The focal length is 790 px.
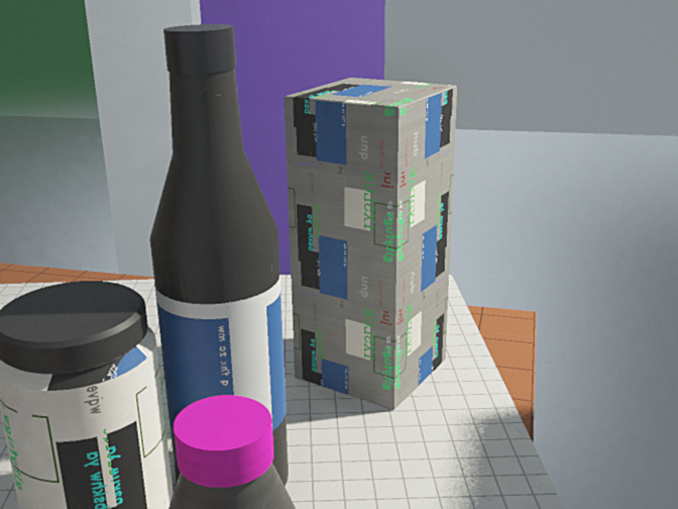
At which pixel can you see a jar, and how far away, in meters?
(82,398), 0.320 meters

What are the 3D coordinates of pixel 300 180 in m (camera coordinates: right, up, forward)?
(-0.023, 0.043, 0.457)

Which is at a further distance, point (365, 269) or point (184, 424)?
point (365, 269)

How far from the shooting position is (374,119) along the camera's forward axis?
41.7 cm

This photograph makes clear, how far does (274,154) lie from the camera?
2.617m

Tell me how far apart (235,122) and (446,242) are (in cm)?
19.7

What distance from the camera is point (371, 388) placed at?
478 millimetres

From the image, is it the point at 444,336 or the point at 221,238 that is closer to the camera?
the point at 221,238

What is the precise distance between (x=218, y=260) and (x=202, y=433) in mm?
119

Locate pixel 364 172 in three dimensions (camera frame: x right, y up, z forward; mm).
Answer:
(14, 45, 431)

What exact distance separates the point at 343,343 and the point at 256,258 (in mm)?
146

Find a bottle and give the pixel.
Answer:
[215,244]

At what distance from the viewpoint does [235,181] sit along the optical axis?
1.124 feet

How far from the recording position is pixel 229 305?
0.349 metres

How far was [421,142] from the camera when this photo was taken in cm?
43.8

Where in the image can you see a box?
[370,233]

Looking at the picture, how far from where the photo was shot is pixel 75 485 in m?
0.334

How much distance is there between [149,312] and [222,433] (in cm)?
38.8

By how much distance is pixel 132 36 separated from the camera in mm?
2076

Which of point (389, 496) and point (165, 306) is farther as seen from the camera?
point (389, 496)
